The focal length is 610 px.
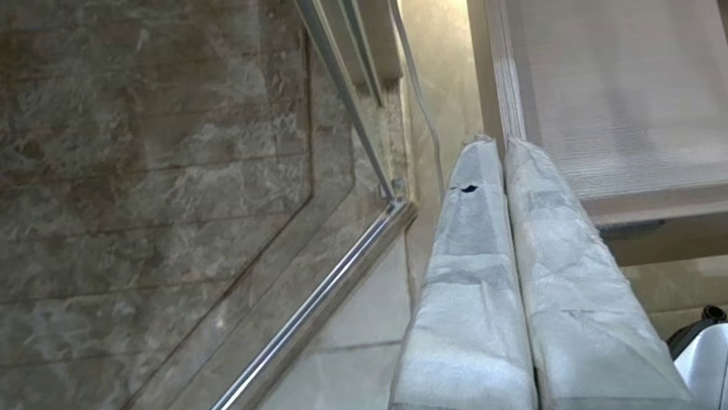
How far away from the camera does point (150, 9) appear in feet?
1.082

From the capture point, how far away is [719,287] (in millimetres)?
653

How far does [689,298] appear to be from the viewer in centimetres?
65.3

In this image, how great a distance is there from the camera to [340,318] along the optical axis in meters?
0.698

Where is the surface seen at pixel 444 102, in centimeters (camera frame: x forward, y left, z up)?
(75.6, -10.3, 13.0)

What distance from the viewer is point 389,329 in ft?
2.256

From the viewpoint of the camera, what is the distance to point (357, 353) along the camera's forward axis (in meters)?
0.685

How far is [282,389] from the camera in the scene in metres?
0.685

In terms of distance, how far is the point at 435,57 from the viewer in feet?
2.527

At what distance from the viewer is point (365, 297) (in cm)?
70.2
